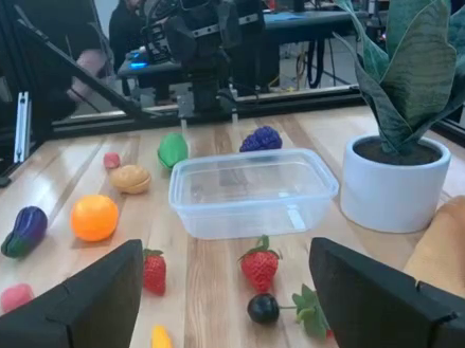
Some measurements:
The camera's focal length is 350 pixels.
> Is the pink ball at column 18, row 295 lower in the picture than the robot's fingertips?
yes
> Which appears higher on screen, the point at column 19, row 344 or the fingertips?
the fingertips
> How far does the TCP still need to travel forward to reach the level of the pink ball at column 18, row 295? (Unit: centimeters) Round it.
15
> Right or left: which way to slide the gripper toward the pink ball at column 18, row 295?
left
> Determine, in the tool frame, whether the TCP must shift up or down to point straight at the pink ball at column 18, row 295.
down
